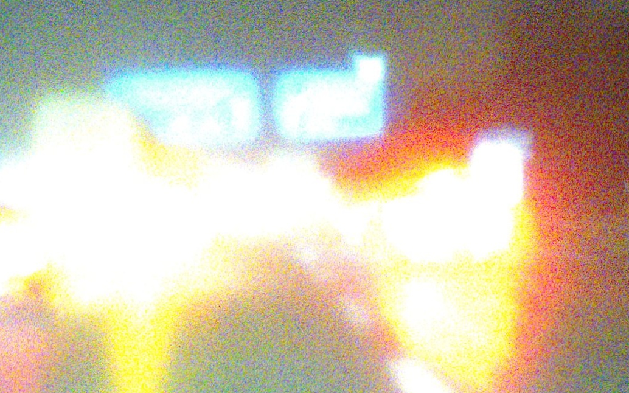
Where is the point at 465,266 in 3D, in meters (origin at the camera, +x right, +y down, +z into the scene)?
(2.78, 1.30, 38.66)

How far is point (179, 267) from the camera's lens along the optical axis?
39477 millimetres

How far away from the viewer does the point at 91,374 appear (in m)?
17.3

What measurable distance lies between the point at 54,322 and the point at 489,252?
713 inches

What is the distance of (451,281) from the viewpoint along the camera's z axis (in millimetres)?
38515

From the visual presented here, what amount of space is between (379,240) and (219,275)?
102 feet

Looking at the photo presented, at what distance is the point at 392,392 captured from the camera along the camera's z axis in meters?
15.9

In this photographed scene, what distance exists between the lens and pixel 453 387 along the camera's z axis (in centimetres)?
1600

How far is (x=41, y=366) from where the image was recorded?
18146mm

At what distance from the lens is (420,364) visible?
18185mm

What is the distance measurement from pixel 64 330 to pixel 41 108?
1221 inches

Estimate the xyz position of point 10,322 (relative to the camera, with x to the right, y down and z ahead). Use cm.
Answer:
(-313, 129, 2141)

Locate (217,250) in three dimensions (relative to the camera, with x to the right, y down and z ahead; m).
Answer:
(-1.84, 1.02, 39.54)

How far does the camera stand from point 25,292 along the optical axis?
21149mm

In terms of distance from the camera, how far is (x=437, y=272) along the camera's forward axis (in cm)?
3860
